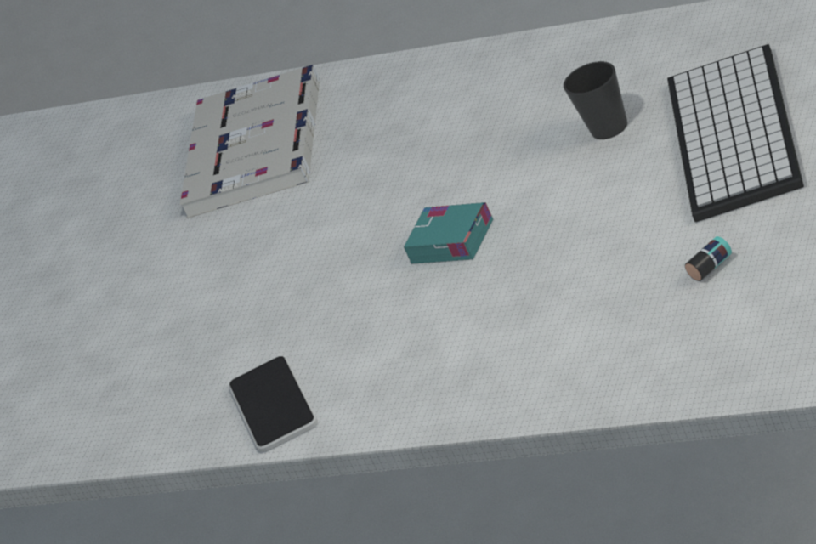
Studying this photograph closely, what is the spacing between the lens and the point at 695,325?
11.105 ft

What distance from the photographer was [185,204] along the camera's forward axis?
3944mm

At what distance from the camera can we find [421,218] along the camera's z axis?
3.702 meters

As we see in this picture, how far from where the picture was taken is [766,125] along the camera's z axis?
3.608 m

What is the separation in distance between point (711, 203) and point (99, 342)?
787mm

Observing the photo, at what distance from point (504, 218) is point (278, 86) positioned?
20.58 inches

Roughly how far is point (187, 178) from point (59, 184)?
239 millimetres

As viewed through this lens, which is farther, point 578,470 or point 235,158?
point 578,470

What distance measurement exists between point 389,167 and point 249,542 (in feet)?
2.829

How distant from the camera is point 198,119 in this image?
4097 millimetres

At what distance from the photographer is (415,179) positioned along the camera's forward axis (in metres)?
3.828

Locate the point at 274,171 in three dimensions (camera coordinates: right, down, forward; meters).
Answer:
(-0.169, -0.127, 3.921)

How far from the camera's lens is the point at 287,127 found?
13.109 ft

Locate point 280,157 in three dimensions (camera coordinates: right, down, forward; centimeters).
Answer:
(-16.1, -14.5, 394.2)

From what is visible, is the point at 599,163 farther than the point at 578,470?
No

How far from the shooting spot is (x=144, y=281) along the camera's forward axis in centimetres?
387.3

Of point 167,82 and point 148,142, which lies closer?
point 148,142
